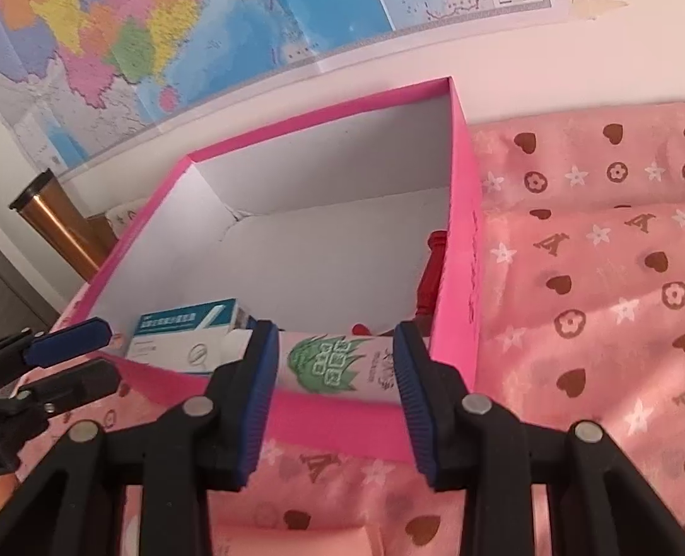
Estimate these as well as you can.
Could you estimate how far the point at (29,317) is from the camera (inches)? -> 45.9 inches
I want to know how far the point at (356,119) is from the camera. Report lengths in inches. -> 12.0 inches
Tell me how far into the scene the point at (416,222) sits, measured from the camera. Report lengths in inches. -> 12.9 inches
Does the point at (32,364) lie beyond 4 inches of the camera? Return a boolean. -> true
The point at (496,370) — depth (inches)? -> 8.6 inches
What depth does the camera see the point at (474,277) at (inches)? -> 8.8 inches
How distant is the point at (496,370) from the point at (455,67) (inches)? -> 9.4 inches
